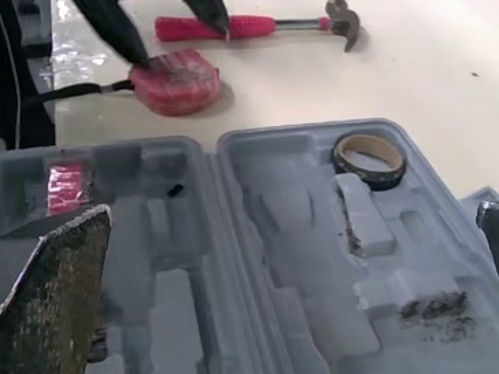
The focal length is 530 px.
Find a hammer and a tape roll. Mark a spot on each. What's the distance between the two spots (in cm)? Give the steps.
Hammer: pixel (343, 21), depth ≈ 44.9 cm
Tape roll: pixel (355, 148), depth ≈ 32.3 cm
Offset in the image plane ≈ 11.8 cm
Depth offset = 44.9 - 32.3 = 12.6 cm
Straight-line distance = √(offset in the image plane² + depth offset²) = √(11.8² + 12.6²) = 17.3 cm
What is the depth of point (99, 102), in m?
0.377
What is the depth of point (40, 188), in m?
0.293
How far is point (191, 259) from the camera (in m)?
0.258
